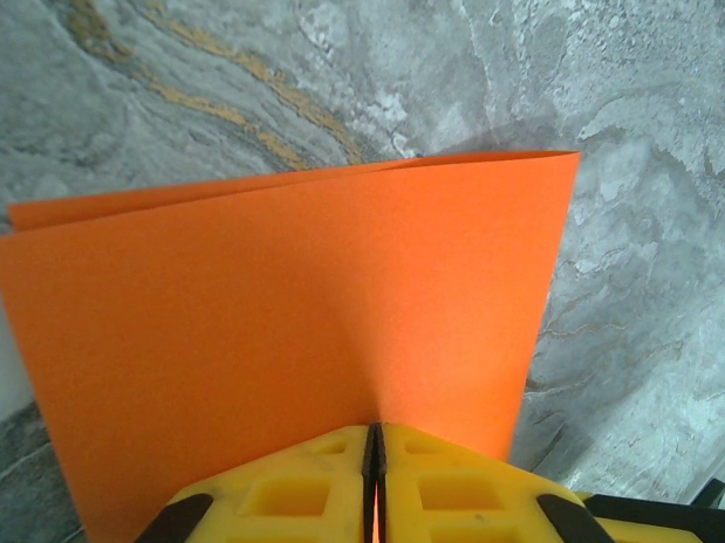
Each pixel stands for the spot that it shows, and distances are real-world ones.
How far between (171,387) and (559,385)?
0.389ft

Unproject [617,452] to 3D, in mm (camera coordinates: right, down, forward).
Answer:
(113, 80, 200)

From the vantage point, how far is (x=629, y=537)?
0.12 m

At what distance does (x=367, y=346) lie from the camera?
8.2 centimetres

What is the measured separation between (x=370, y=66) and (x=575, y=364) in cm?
11.7

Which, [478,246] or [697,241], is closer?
[478,246]

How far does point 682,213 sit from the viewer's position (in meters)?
0.16

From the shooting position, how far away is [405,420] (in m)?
0.10

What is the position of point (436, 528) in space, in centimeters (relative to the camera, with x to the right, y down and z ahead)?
(0.9, 3.1, 5.5)

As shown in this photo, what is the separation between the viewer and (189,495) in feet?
0.21

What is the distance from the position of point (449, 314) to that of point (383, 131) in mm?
39

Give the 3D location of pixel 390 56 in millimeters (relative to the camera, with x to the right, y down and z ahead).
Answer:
(4, -32, 68)

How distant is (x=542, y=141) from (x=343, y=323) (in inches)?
2.30

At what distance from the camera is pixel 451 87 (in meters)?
0.08

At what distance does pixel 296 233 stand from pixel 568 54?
70 millimetres

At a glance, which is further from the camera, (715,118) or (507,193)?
(715,118)

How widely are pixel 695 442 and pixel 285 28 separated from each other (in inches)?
14.38

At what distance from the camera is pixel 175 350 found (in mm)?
61

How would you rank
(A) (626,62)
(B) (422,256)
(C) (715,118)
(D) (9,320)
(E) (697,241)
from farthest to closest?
(E) (697,241) > (C) (715,118) > (A) (626,62) > (B) (422,256) > (D) (9,320)

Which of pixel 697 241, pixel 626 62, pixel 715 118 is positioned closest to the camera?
pixel 626 62

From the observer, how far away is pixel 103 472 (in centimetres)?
6.1

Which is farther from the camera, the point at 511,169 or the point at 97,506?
the point at 511,169

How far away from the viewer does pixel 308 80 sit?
62 mm
